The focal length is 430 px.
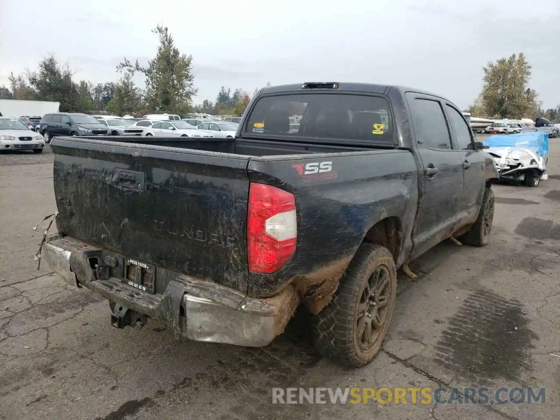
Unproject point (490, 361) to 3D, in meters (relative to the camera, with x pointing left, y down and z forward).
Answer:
(-1.56, 1.12, 3.17)

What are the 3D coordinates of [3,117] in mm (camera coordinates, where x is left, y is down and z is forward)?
(11758, -3913, 18125)

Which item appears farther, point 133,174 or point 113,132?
point 113,132

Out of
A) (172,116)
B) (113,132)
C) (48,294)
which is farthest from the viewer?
(172,116)

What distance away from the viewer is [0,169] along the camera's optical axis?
12734 millimetres

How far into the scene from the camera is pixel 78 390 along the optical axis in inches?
106

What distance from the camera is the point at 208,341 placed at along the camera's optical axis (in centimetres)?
233

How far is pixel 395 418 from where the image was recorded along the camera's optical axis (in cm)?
253

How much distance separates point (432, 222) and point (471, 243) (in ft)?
8.40

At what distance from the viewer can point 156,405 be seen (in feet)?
8.42

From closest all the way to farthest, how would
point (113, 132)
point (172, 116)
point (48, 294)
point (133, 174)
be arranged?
point (133, 174) → point (48, 294) → point (113, 132) → point (172, 116)

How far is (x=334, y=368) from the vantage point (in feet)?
9.92

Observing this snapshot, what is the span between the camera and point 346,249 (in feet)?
8.59

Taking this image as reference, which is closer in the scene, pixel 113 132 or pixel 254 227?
pixel 254 227

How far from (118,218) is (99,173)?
335 millimetres

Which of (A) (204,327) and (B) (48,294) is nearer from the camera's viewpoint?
(A) (204,327)

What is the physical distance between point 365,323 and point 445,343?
0.88 m

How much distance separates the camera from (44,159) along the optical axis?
16.0 meters

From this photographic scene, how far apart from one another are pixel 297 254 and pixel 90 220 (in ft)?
5.17

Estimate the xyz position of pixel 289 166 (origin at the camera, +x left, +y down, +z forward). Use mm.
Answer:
(-51, -230, 2227)

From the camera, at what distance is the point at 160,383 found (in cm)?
278

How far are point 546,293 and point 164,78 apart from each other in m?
37.3

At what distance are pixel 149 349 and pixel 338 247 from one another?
1.68 metres
